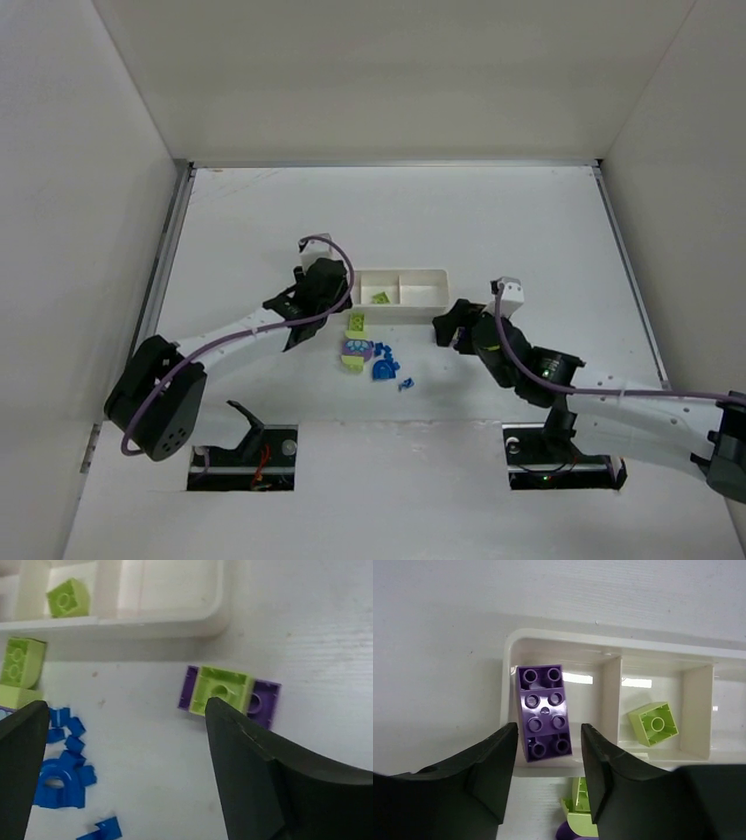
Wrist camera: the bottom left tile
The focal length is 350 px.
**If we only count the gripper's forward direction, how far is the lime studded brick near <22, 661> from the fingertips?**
Projected onto the approach axis, the distance from the fingertips to the lime studded brick near <22, 661> comes to 13.1 cm.

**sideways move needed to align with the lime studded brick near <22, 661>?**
The side-to-side move that centers the gripper on the lime studded brick near <22, 661> is 10.4 cm to the left.

